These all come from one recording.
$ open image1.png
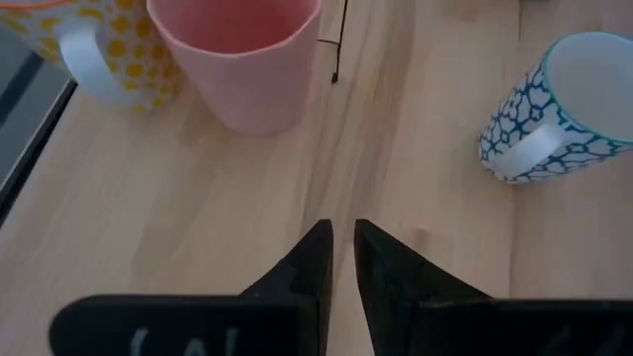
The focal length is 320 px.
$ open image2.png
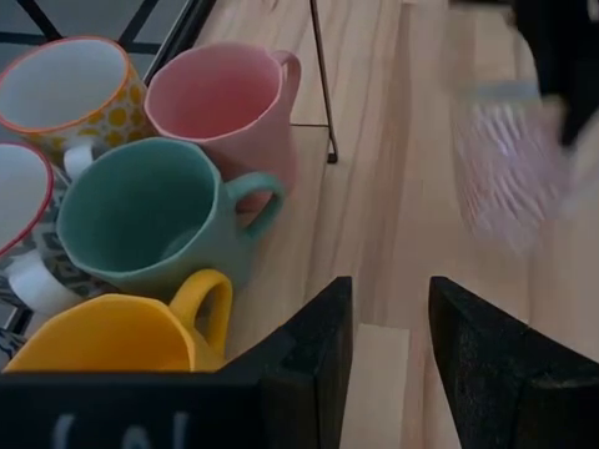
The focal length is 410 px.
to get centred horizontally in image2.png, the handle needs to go right.
